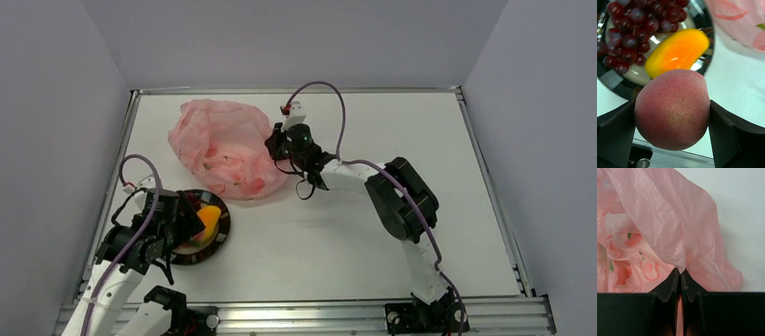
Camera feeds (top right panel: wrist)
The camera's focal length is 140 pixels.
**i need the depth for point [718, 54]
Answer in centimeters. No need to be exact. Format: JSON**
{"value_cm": 29}

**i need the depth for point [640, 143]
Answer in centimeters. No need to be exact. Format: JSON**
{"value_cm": 29}

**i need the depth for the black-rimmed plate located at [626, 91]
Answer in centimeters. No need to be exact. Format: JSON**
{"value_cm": 23}

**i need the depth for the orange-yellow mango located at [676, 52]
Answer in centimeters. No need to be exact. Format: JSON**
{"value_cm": 20}

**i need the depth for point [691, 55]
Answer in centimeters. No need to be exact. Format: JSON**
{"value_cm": 20}

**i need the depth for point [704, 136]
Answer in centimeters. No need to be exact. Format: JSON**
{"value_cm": 32}

